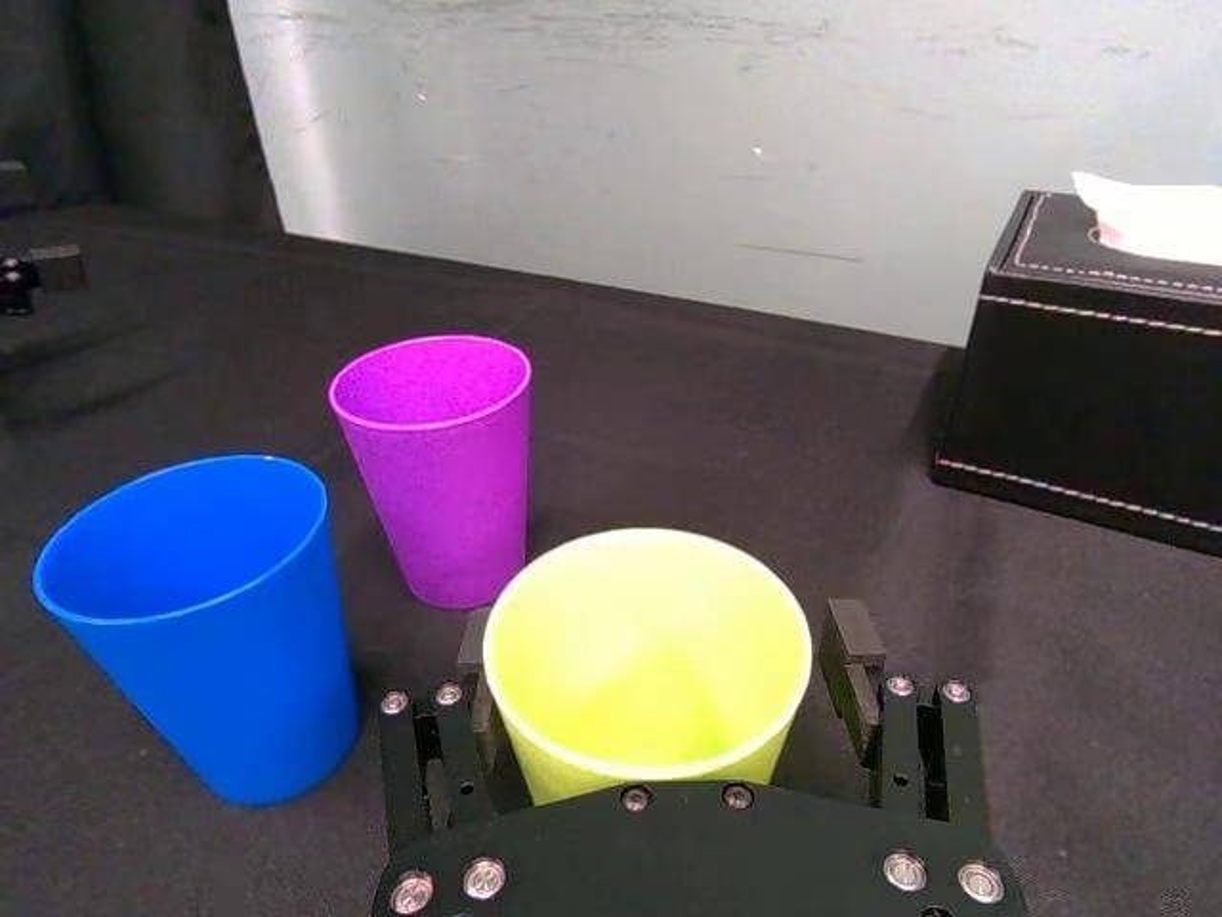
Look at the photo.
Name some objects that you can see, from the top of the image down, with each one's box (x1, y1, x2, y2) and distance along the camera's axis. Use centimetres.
black tissue box: [932, 191, 1222, 554], 27.1 cm
purple cup: [328, 336, 533, 609], 21.3 cm
blue cup: [34, 455, 359, 804], 21.4 cm

